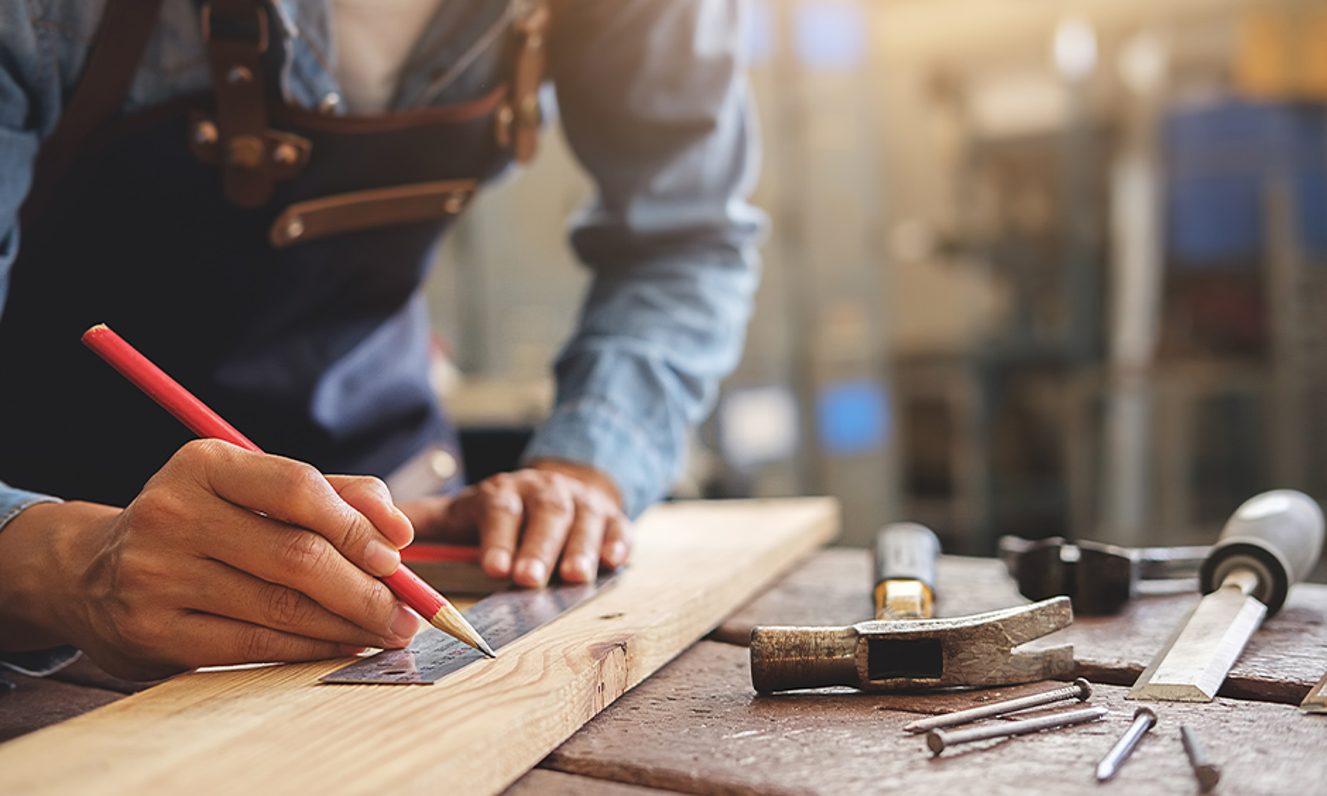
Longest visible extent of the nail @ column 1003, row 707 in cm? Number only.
6.6
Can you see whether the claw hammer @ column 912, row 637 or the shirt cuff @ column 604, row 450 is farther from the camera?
shirt cuff
